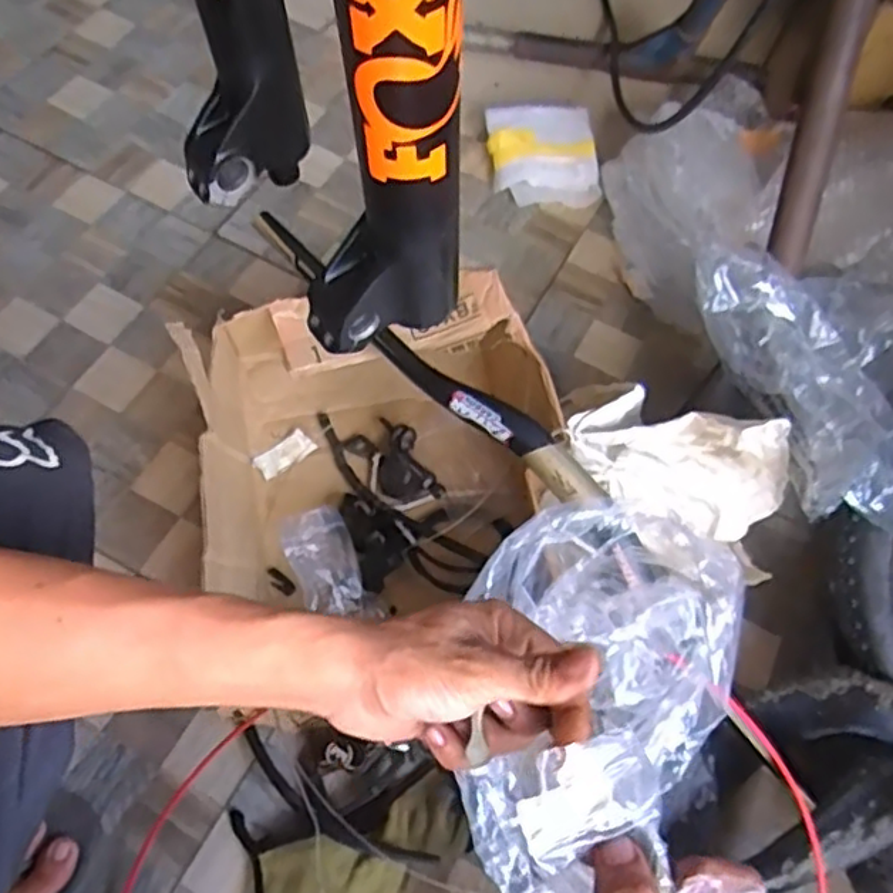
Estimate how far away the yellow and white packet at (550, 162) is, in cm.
109.6
